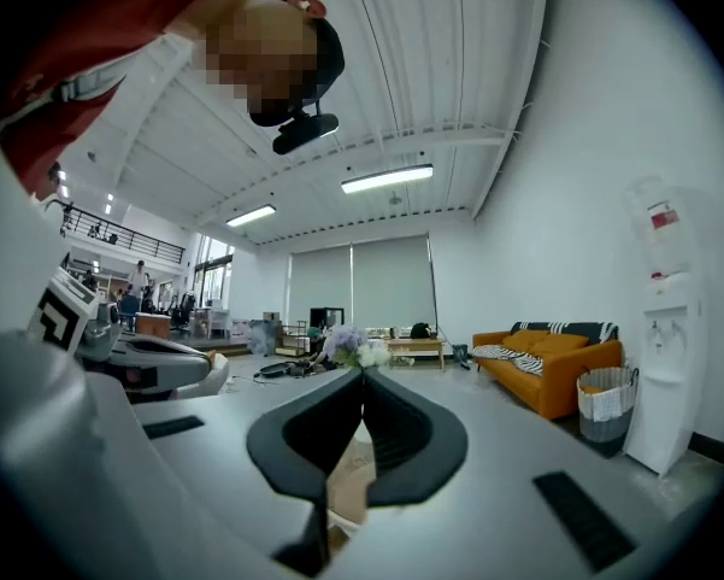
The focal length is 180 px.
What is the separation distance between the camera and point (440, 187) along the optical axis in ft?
8.223

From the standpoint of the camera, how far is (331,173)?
2.251m

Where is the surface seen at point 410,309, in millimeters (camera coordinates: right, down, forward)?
(921, 374, 3407)

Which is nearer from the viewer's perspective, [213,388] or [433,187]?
[213,388]

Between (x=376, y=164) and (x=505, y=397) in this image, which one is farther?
(x=376, y=164)

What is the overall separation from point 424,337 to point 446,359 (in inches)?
22.49

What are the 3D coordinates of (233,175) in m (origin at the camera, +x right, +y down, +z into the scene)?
(-1.889, -1.631, 2.055)

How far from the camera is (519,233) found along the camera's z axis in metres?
1.707

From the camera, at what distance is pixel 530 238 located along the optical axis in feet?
4.955

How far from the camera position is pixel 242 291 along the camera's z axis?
15.053 feet

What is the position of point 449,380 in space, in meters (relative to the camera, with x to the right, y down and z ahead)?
(1.067, 1.121, 1.980)

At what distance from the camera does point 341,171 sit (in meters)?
2.239

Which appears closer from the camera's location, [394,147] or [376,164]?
[394,147]

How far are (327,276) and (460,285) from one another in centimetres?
274.6

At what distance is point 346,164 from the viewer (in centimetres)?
189.8

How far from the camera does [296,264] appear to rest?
167.95 inches

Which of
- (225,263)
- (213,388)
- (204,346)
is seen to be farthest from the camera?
(225,263)

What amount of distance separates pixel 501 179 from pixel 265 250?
204.61 inches

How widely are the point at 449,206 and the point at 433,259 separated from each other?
42.12 inches

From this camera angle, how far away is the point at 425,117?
1.383 meters

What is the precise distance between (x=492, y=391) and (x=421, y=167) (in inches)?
99.27

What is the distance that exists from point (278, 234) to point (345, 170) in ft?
8.341

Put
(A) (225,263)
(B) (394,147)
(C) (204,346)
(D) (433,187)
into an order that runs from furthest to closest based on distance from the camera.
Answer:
1. (A) (225,263)
2. (C) (204,346)
3. (D) (433,187)
4. (B) (394,147)
